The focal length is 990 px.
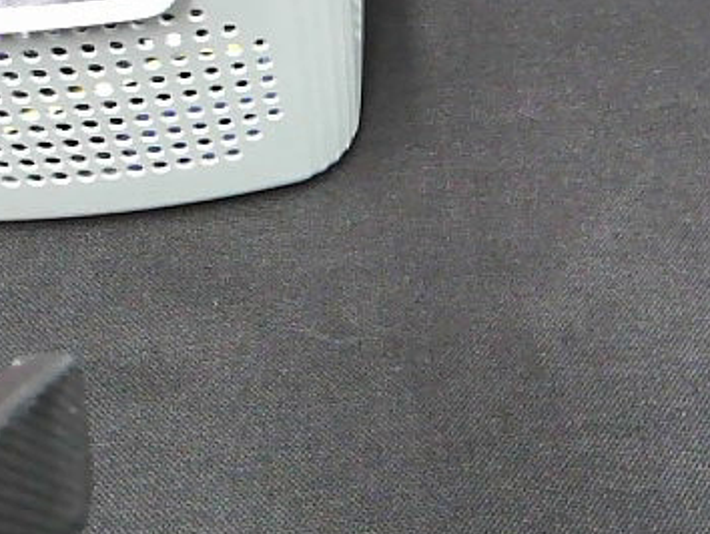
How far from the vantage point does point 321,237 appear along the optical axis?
0.424 meters

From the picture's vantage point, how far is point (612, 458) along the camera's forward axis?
361 millimetres

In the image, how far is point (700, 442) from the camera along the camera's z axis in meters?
0.361

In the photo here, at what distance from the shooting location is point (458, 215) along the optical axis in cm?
42.4

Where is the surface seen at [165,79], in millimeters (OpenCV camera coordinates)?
(-69, -69, 365)

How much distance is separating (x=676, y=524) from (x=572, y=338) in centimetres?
7.8

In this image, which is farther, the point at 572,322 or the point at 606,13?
the point at 606,13

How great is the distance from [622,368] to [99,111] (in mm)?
221

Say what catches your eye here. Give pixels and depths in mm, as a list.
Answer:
- grey basket [97,105]: 374 mm

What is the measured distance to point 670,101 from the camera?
0.452 metres

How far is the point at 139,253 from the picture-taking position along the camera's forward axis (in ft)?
1.409

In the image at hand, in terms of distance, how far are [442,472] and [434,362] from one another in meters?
0.043

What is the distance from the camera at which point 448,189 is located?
1.419ft

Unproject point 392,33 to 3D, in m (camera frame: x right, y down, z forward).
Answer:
(0.018, -0.118, 0.491)

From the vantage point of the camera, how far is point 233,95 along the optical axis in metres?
0.378

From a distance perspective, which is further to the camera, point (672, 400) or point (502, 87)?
point (502, 87)

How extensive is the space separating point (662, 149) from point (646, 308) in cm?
8.4
